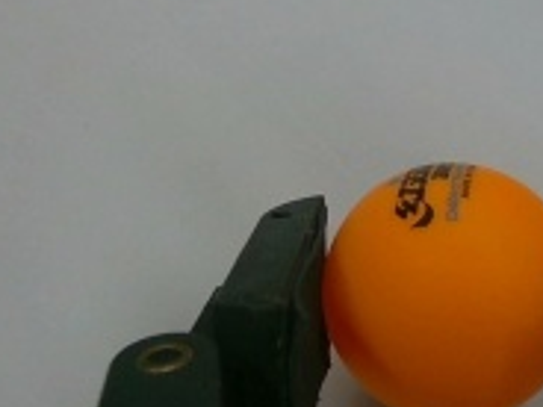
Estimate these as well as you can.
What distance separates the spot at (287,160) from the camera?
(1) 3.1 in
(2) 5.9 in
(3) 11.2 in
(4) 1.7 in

2

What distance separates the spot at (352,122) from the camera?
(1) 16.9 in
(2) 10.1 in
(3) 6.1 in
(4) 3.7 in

3

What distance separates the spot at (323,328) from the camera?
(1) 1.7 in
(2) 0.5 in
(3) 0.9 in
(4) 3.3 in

4

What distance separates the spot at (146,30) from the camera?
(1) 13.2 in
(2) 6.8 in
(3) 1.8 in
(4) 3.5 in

2

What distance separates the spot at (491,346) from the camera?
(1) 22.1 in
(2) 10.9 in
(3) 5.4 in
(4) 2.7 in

4

